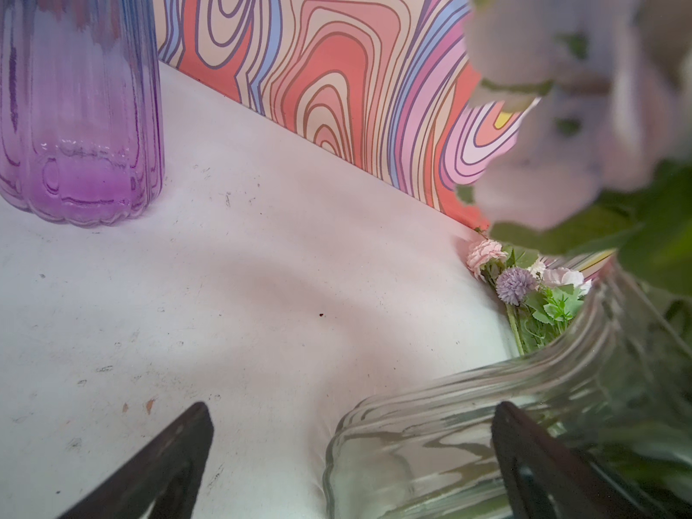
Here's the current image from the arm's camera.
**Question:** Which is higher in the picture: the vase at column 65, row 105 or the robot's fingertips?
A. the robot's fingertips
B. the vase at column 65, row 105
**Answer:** B

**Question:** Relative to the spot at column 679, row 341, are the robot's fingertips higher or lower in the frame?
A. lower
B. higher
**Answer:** A

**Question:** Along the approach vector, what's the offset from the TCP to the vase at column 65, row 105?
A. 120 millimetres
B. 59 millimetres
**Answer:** A

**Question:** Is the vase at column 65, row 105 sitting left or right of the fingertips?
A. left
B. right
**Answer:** A

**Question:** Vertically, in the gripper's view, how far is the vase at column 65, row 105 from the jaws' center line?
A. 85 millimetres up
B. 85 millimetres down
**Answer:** A

